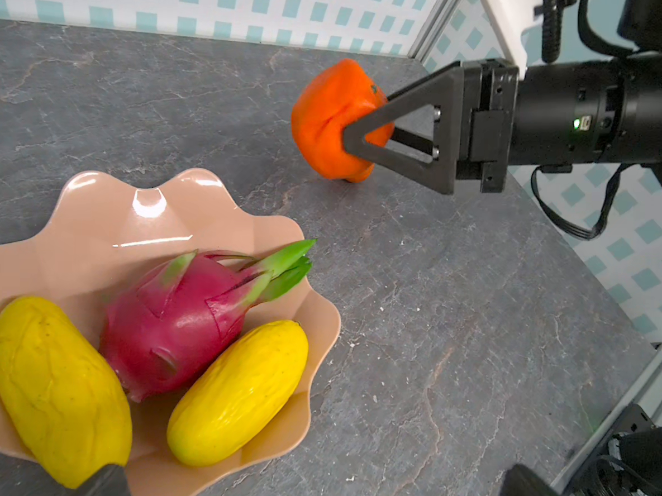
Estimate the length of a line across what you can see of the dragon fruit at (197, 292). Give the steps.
Actual span ≈ 6.8 cm
Endpoints: (168, 261), (237, 335)
Span in pixels = √((237 − 168)² + (335 − 261)²) = 101 px
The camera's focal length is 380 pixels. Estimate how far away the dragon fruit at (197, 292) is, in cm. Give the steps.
Distance from the camera = focal length × actual span ÷ span in pixels = 380 × 6.8 ÷ 101 = 25.6 cm
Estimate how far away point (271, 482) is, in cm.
30.0
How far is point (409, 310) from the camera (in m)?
0.449
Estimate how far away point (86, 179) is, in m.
0.295
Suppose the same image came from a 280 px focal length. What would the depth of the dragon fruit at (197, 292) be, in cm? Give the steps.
Distance from the camera = focal length × actual span ÷ span in pixels = 280 × 6.8 ÷ 101 = 18.9 cm
